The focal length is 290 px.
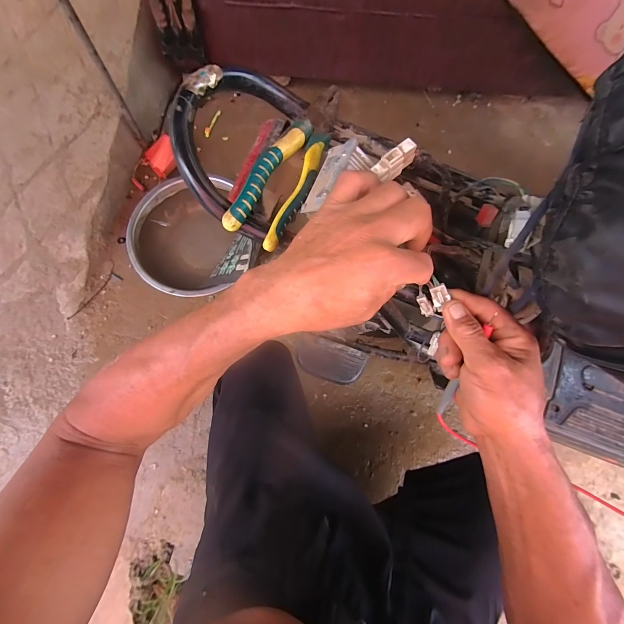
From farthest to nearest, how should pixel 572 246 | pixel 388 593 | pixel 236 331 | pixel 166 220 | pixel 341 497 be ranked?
pixel 166 220, pixel 341 497, pixel 388 593, pixel 236 331, pixel 572 246

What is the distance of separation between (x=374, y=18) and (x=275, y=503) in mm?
1194

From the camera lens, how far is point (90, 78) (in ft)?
3.013

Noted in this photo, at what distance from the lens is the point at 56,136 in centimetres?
91.3

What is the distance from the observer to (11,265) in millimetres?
894

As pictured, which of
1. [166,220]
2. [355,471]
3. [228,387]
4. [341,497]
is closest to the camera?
[341,497]

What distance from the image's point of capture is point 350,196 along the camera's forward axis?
0.233m

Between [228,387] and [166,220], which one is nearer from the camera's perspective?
[228,387]

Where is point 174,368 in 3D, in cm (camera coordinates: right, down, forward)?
(-11.3, 4.7, 24.1)

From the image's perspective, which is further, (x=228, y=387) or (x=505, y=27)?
(x=505, y=27)

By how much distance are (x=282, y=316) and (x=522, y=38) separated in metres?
1.105

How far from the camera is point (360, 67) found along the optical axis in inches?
36.70

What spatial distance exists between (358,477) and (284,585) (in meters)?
0.428

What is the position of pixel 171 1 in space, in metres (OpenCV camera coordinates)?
(-0.382, -0.845, 0.799)

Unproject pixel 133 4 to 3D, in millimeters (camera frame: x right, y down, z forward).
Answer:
(-545, -941, 899)

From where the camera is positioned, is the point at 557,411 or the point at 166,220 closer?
the point at 557,411

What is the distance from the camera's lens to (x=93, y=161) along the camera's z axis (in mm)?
907

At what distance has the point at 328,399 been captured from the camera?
0.815m

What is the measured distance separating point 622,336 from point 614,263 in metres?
0.043

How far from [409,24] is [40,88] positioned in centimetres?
115.5

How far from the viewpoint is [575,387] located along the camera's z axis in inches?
21.65

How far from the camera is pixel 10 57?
0.933 m

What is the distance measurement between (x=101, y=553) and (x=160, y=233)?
84.2 centimetres
